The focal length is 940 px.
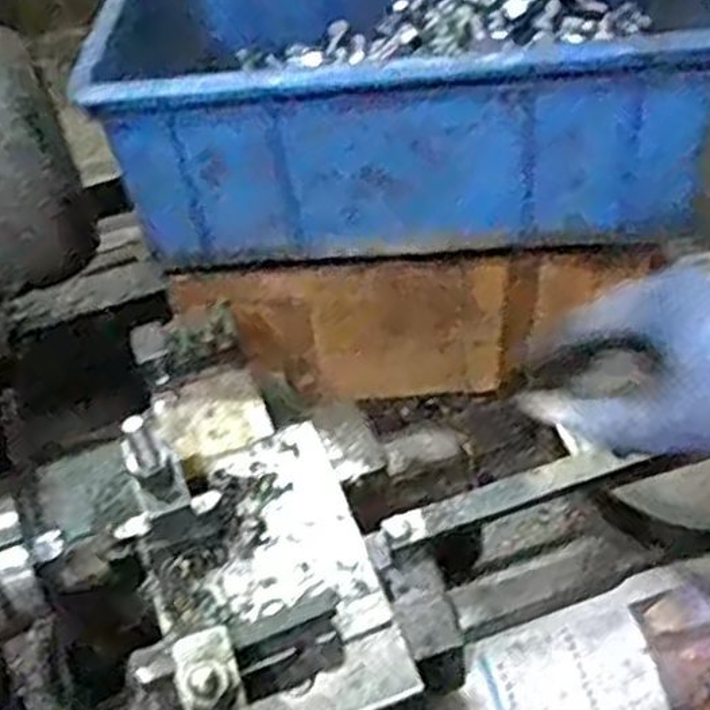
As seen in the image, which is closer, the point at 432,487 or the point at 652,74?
the point at 652,74

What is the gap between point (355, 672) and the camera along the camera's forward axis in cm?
44.6

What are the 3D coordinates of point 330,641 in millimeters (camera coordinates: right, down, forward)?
(-12, 143, 456)

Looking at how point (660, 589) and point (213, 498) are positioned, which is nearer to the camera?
point (213, 498)

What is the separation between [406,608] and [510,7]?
0.463 m

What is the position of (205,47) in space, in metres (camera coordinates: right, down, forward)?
(-0.128, -0.262, 0.852)

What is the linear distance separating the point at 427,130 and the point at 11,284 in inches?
13.03

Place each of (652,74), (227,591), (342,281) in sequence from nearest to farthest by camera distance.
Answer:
(227,591), (652,74), (342,281)

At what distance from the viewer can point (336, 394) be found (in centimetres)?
78.5

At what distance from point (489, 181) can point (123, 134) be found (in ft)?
0.769

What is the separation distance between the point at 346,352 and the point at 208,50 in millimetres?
302

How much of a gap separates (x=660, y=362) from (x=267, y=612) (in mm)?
228

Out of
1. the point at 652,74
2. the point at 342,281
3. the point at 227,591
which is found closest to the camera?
the point at 227,591

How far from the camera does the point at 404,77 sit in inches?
22.44

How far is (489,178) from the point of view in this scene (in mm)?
628

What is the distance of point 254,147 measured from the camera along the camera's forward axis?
0.616 m

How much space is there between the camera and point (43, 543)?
0.473m

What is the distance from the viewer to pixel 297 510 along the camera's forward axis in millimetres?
510

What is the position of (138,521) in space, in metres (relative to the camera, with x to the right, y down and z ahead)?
(-0.114, 0.089, 0.492)

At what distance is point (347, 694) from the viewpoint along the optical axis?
43.9 centimetres

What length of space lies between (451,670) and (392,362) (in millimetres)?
297

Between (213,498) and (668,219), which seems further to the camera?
(668,219)

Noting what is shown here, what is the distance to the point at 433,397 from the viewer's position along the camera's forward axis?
0.798 m
